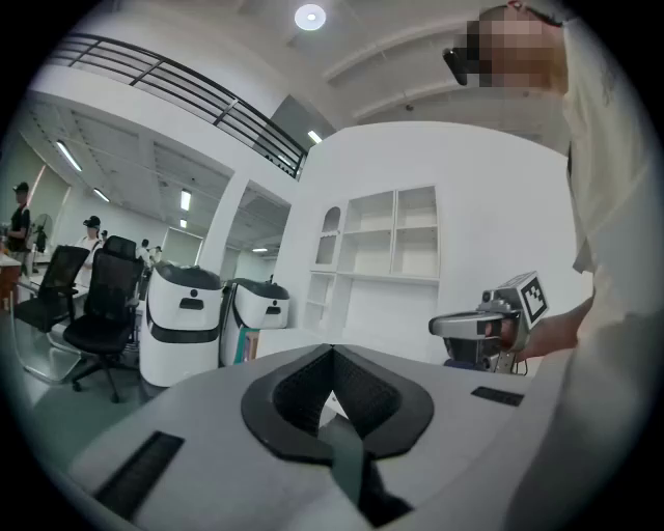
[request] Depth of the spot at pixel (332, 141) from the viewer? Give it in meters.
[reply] 2.26 m.
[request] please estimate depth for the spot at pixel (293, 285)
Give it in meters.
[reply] 1.86 m.
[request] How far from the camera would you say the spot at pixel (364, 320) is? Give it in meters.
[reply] 1.20 m.
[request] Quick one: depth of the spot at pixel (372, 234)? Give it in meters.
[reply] 1.15 m.
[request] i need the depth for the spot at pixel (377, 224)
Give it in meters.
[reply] 1.34 m.
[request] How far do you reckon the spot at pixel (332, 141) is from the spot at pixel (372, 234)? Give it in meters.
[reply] 2.23 m.
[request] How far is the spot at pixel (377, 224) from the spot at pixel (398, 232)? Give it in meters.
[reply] 0.38 m.
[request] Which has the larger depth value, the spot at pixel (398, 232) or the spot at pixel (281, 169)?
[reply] The spot at pixel (281, 169).
